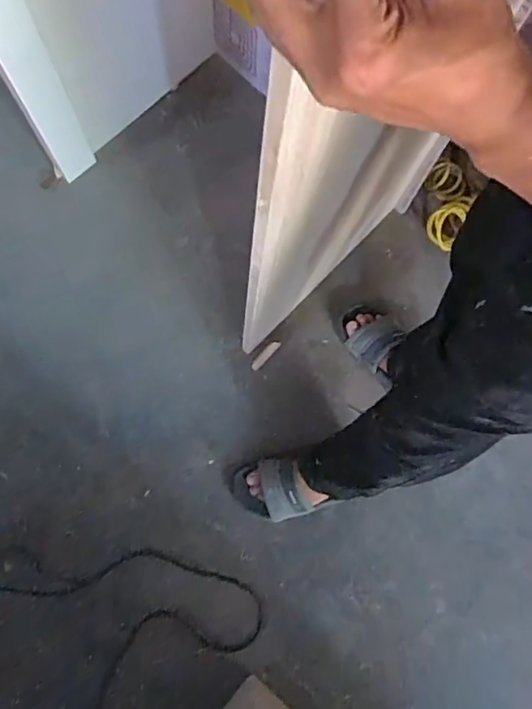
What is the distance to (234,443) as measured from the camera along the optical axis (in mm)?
1084

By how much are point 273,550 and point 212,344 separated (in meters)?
0.422

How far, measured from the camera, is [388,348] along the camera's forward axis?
3.575 feet

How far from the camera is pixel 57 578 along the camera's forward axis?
3.200 feet

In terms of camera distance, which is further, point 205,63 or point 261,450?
point 205,63

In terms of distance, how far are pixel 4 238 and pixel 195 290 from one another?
0.422 meters

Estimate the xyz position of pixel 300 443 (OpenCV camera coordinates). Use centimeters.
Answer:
(6.7, 17.4, 107.3)

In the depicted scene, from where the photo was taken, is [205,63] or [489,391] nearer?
[489,391]

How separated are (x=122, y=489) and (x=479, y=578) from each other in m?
0.708

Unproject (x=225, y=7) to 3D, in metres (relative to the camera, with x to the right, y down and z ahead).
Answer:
(-0.087, -0.750, 1.189)

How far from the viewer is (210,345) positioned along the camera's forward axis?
1.130 metres

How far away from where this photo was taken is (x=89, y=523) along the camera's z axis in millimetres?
1024

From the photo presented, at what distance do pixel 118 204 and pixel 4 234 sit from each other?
24.7 cm

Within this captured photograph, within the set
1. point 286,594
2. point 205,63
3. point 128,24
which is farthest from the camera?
point 205,63

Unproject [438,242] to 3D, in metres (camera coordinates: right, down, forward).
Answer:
(0.367, -0.239, 1.170)

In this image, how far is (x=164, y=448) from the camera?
1.083 m

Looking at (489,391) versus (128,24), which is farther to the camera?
(128,24)

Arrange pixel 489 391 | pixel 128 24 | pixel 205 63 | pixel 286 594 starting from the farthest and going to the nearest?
pixel 205 63
pixel 128 24
pixel 286 594
pixel 489 391

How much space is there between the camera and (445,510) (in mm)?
1109

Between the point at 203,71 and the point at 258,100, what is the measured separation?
142mm

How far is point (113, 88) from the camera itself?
1.179 metres

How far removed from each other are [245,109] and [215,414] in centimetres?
69.9

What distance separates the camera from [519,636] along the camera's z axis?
1012mm
